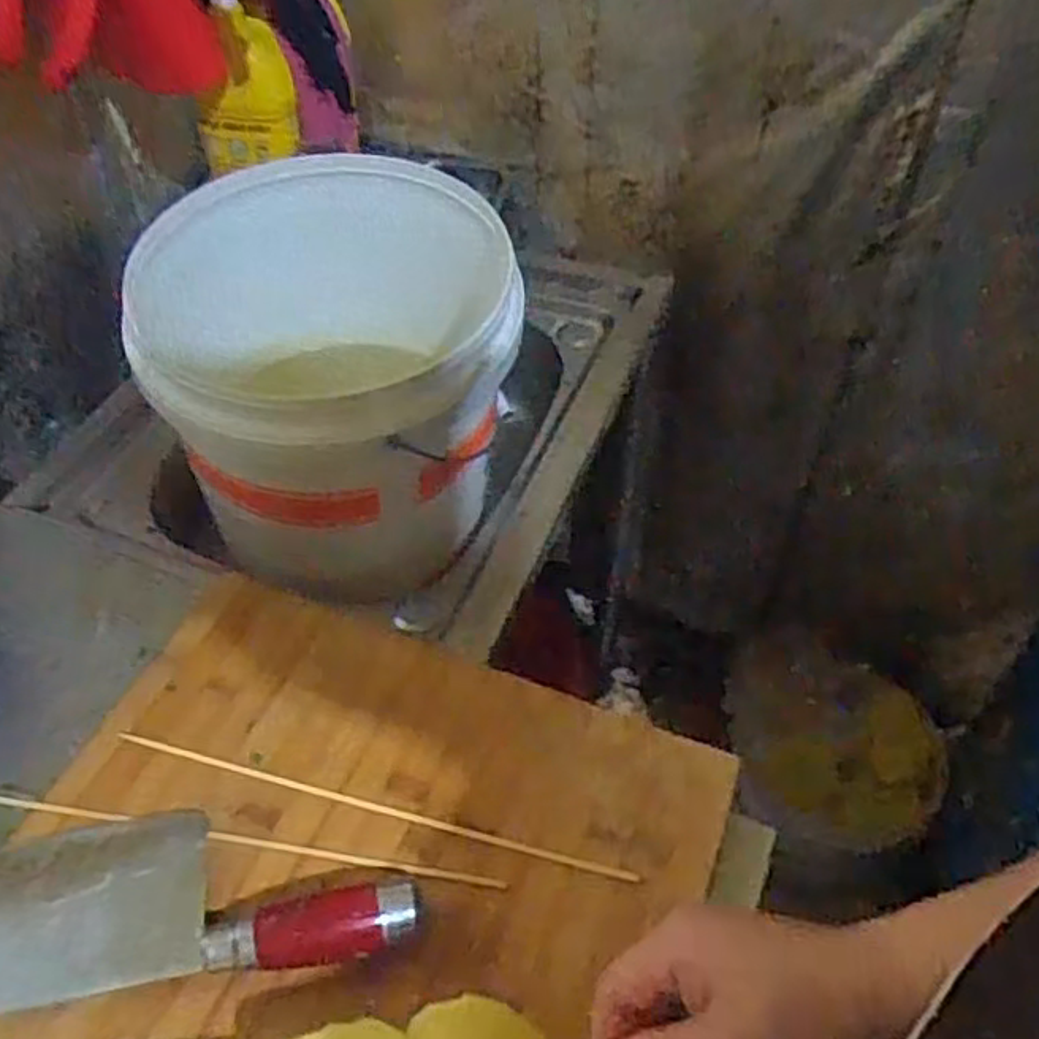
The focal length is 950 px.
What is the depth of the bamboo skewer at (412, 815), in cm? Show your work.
Edge pixels: (117, 736), (638, 880)
True size ≈ 30.2 cm
Size in pixels = √((638 - 117)² + (880 - 736)²) = 541 px
Depth = focal length · true size / size in pixels = 950 · 30.2 / 541 = 53.0 cm
